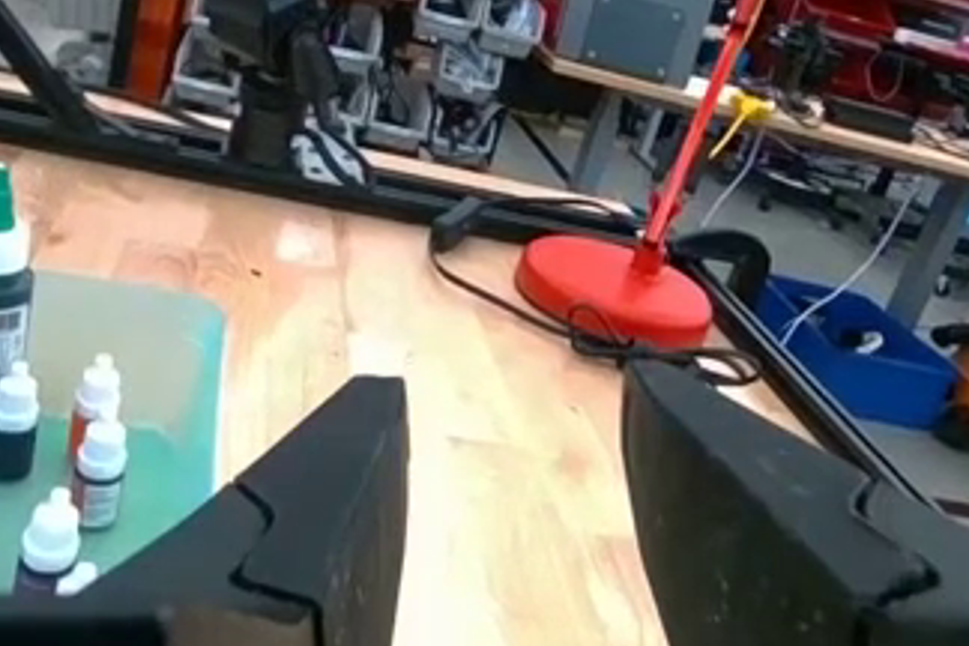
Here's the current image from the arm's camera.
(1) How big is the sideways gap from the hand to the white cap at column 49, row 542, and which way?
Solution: left 0.132 meters
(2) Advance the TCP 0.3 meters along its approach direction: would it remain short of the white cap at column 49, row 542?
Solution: nope
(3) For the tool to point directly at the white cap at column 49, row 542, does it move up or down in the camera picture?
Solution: down
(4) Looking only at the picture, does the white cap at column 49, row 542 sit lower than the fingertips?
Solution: yep
